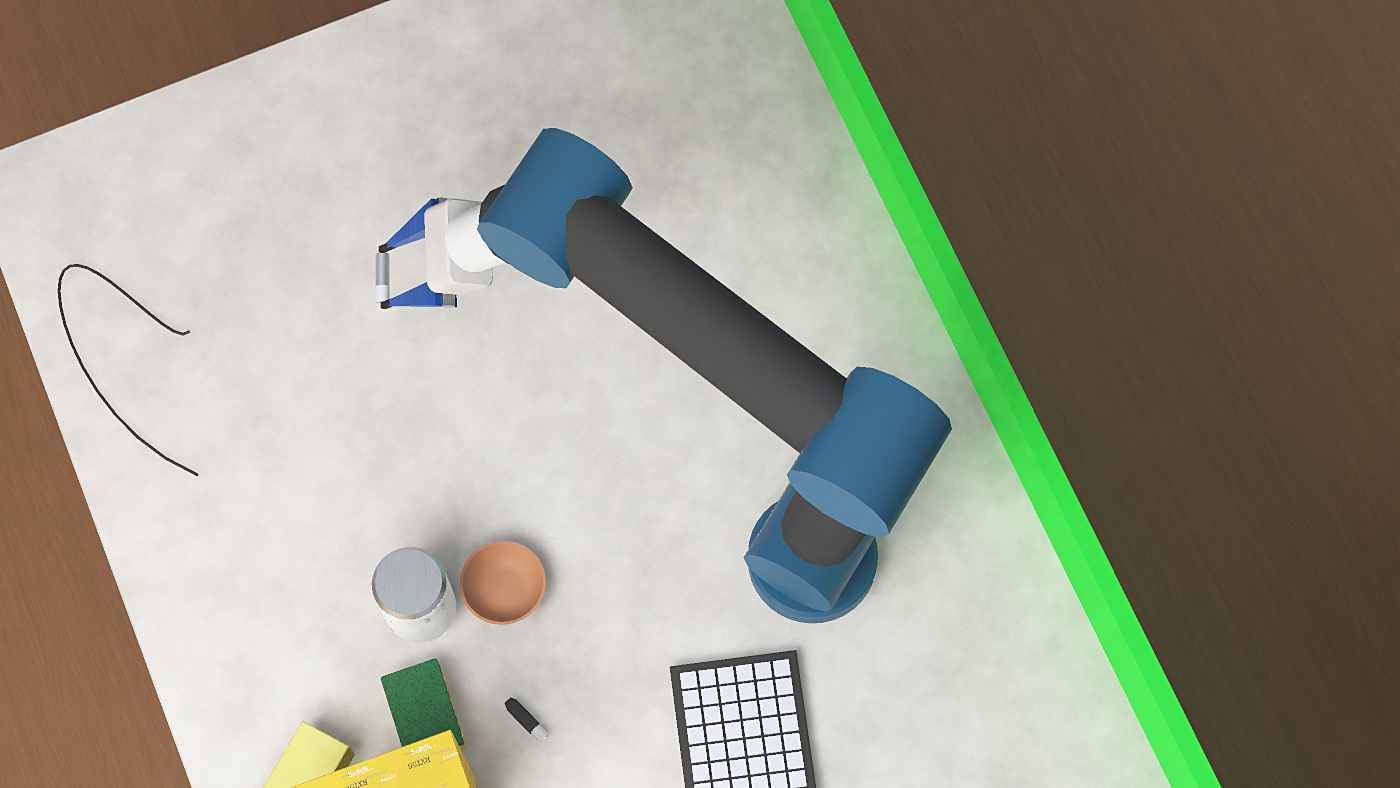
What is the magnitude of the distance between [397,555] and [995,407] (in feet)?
2.08

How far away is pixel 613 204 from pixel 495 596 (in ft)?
1.65

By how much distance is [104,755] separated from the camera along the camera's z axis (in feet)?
10.74

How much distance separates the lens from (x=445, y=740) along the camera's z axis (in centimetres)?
235.6

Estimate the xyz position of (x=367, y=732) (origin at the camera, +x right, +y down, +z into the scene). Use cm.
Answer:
(-33.7, 34.3, 257.9)

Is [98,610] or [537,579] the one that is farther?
[98,610]

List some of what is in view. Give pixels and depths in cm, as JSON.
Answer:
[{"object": "plug", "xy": [526, 719], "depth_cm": 256.9}]

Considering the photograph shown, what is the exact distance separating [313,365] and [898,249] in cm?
63.8

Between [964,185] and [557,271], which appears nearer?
[557,271]

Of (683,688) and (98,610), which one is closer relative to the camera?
(683,688)

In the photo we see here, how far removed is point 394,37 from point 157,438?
0.52 meters

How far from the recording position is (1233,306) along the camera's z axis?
11.345 ft

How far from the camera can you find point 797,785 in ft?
8.34

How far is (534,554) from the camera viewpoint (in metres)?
2.61

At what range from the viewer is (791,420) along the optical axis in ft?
7.21

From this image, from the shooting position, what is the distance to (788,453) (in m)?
2.67

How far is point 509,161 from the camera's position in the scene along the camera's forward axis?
278.0 centimetres

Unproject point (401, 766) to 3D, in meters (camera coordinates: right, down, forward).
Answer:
(-0.275, 0.343, 2.348)
